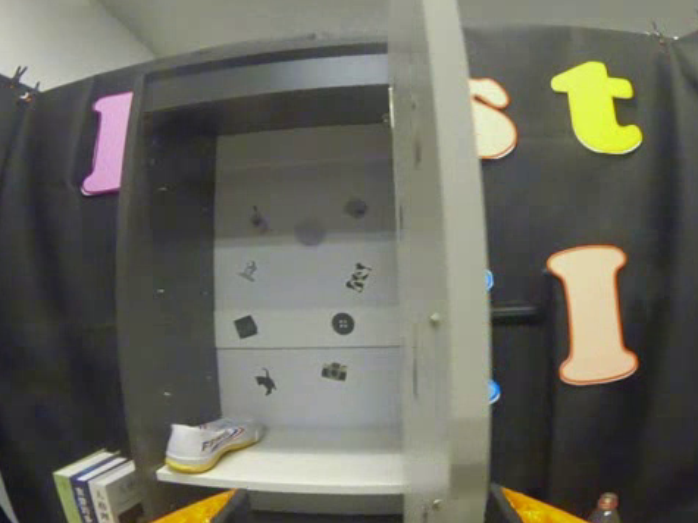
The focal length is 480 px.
Input: Tell me whether pixel x=229, y=462 is closer to the camera than pixel x=691, y=273.
Output: Yep
Input: If I'm looking through this camera, how far away is pixel x=579, y=249? (in inches) Answer in a sentence.
Output: Judging by eye, pixel x=579, y=249 is 30.0 in from the camera.
Input: Report the depth value at pixel x=393, y=338. (in inches) Answer in a sentence.
Output: In this image, the depth of pixel x=393, y=338 is roughly 30.5 in.
Input: How do pixel x=196, y=312 and pixel x=91, y=169 compare, which is closer to the camera? Answer in a sentence.
Output: Between pixel x=196, y=312 and pixel x=91, y=169, the one more in the foreground is pixel x=196, y=312.
